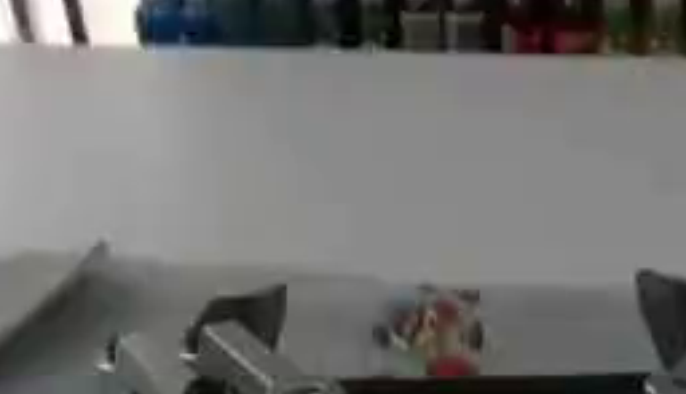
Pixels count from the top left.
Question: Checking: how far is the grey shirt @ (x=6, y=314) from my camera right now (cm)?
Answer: 33 cm

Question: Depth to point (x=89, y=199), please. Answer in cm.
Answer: 41 cm

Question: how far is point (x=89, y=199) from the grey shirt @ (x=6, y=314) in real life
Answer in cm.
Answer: 9 cm

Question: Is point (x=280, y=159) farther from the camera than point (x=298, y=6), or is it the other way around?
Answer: point (x=298, y=6)

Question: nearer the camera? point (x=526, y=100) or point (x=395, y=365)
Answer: point (x=395, y=365)

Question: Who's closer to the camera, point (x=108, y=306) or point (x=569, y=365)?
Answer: point (x=569, y=365)

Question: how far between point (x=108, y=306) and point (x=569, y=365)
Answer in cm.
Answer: 17 cm

